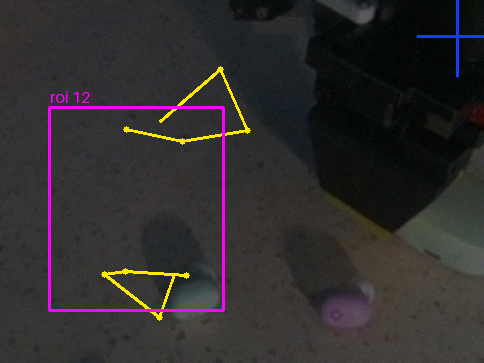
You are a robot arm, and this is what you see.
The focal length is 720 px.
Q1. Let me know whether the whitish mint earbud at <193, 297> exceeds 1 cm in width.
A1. Yes

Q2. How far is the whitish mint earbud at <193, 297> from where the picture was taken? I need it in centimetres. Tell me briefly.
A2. Looks like 27.9 cm.

